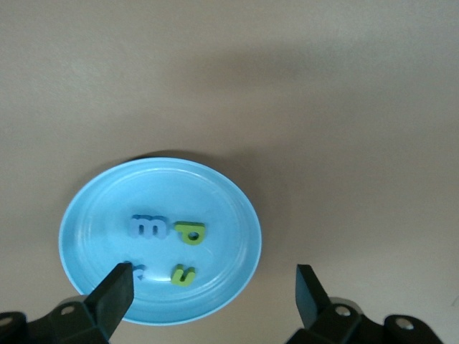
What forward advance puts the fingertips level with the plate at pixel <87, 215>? Approx. 4.4 inches.
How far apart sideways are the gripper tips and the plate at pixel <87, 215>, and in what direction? 5.2 inches to the left.
